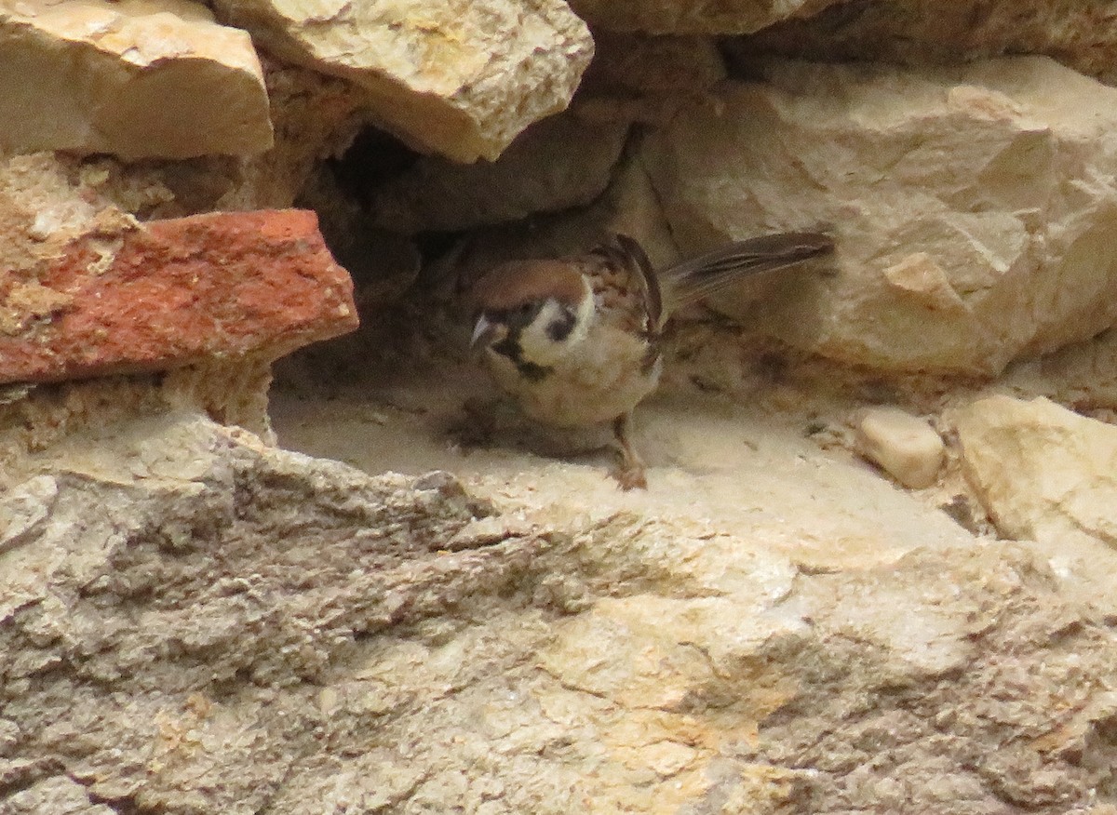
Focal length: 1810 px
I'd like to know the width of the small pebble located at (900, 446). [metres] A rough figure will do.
0.02 m
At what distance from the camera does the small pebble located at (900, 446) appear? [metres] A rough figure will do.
0.54 m
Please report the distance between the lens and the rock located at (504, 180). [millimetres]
599 mm
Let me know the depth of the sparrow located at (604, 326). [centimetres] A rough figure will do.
58 cm
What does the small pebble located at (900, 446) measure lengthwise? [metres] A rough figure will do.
0.03 m
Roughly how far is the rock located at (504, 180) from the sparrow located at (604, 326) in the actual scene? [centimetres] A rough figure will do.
6 cm
